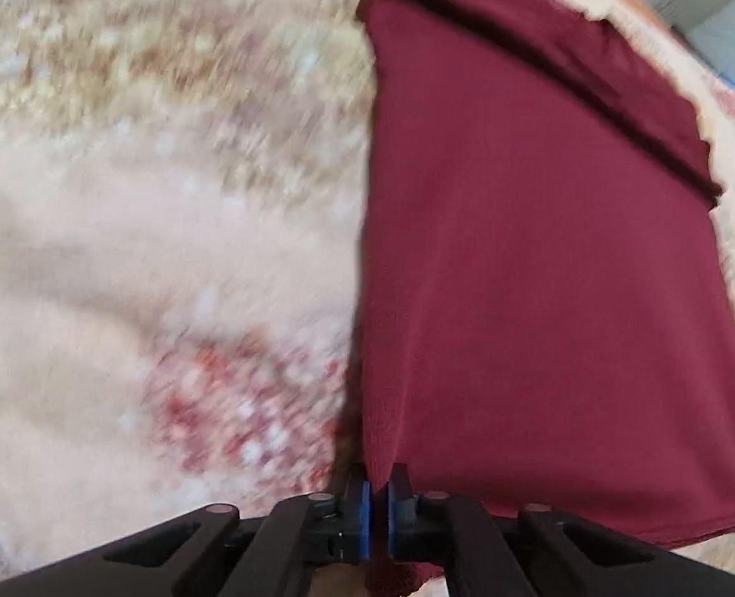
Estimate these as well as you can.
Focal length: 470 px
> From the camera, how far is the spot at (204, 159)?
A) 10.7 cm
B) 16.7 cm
B) 16.7 cm
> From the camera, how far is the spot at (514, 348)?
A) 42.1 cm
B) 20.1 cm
B) 20.1 cm
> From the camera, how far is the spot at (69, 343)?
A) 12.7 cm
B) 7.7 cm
A) 12.7 cm
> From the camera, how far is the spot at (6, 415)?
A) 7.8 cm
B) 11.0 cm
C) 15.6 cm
B) 11.0 cm
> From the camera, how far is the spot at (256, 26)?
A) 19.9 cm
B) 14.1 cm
A) 19.9 cm
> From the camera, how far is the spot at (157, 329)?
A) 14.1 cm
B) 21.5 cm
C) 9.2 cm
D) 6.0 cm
A) 14.1 cm
